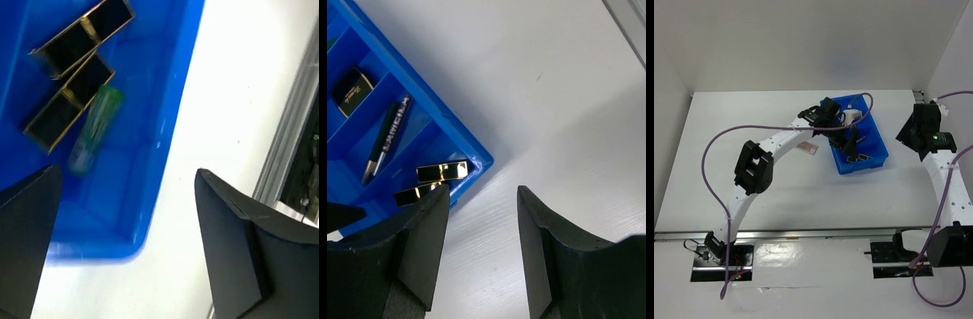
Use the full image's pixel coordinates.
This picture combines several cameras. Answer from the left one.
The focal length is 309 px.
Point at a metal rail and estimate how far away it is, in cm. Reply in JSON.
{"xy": [304, 105], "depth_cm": 40.7}
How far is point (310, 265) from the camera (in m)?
0.048
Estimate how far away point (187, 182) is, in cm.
31.1
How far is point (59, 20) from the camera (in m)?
0.213
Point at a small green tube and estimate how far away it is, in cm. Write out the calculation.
Position in the image: (96, 127)
Opposite edges: (73, 171), (114, 87)
Span in the image = sqrt((114 - 73)^2 + (171 - 87)^2) = 93 px
True span: about 6.8 cm
Depth = focal length * true span / span in the image = 309 * 6.8 / 93 = 22.6 cm
